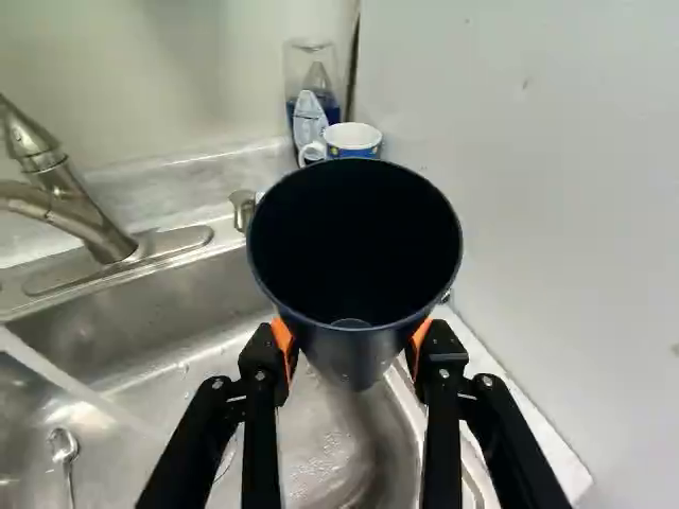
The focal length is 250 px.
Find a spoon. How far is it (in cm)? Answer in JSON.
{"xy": [67, 439], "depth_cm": 38.3}
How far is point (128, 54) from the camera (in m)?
0.314
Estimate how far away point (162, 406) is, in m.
0.440
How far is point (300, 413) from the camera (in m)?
0.449
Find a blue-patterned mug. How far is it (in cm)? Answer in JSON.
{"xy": [347, 138], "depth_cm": 38.5}
